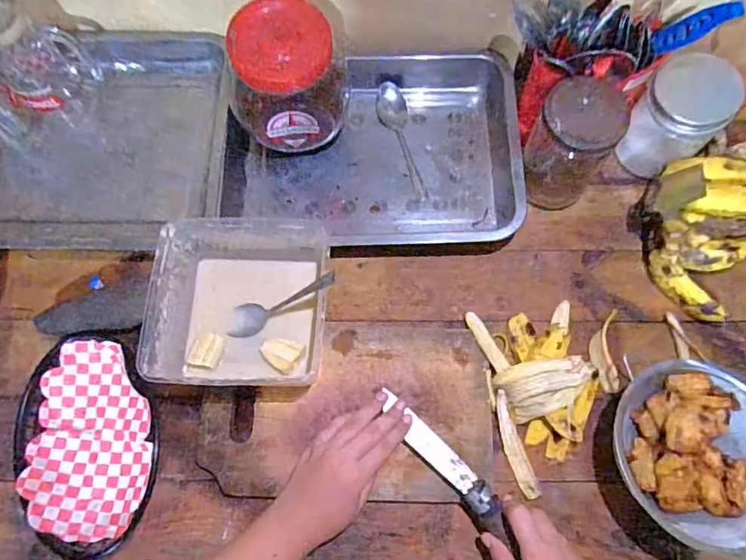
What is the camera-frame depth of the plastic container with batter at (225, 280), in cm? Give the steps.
Edges: (145, 302), (326, 302)
Physical size parallel to the image plane ≈ 18.6 cm
Apparent size = 326 - 145 = 181 px
Focal length ≈ 510 px
Distance = focal length · physical size / apparent size = 510 · 18.6 / 181 = 52.4 cm
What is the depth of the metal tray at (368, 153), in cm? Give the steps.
Edges: (225, 157), (521, 149)
Physical size parallel to the image plane ≈ 35.0 cm
Apparent size = √((521 - 225)² + (157 - 149)²) = 296 px
Distance = focal length · physical size / apparent size = 510 · 35.0 / 296 = 60.3 cm
